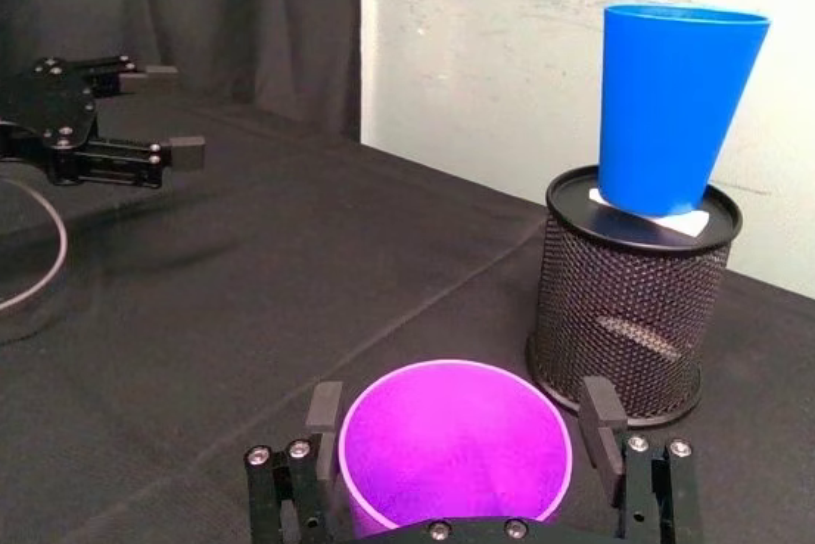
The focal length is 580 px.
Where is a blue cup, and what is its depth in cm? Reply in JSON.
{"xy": [677, 62], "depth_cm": 21.2}
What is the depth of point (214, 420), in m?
0.264
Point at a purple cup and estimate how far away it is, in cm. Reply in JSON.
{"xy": [451, 438], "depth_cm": 16.9}
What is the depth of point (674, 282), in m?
0.230
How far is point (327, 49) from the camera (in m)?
0.906
